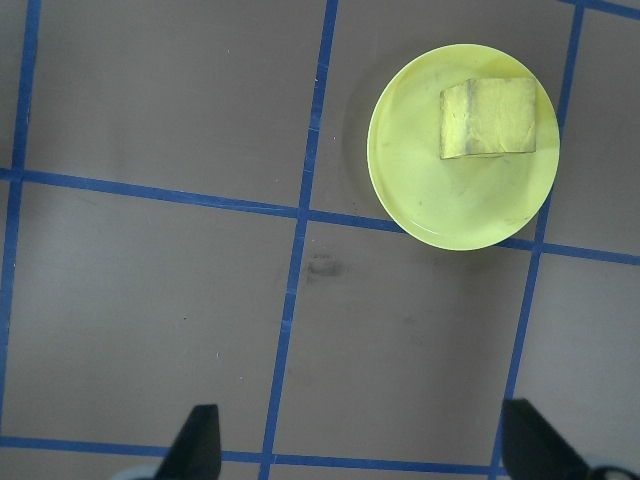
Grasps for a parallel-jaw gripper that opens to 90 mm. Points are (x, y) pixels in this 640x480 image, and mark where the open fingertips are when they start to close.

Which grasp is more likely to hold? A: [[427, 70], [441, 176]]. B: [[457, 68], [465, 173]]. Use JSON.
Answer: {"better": "B", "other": "slips"}

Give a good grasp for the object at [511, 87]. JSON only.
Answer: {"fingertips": [[475, 70], [503, 169]]}

